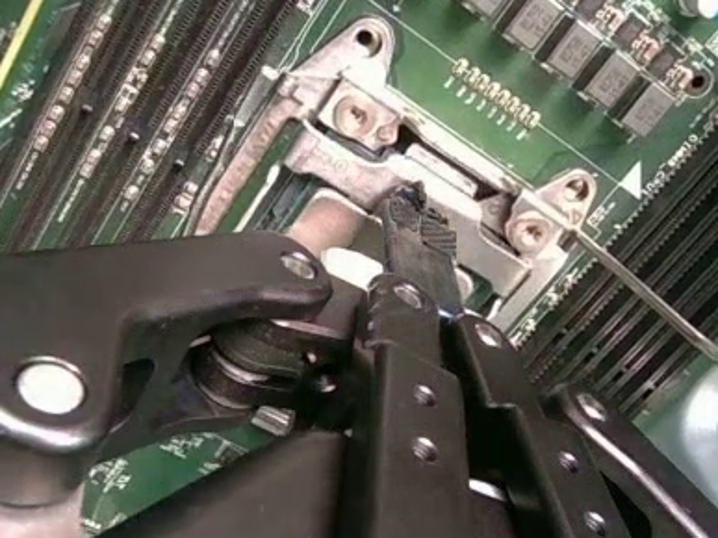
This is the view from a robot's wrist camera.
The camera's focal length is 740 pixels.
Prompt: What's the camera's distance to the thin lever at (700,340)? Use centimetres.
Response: ~17.4 centimetres.

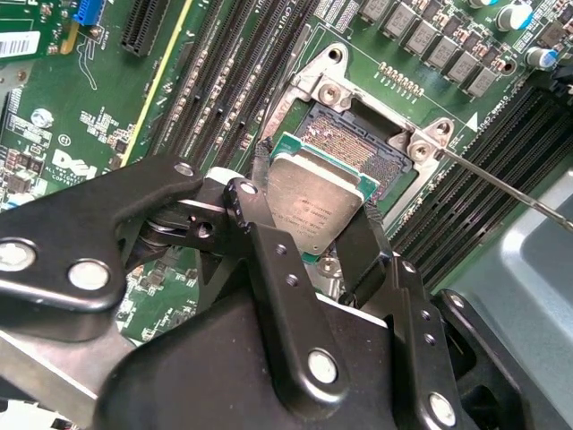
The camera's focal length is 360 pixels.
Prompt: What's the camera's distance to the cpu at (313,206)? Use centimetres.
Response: ~14.1 centimetres.

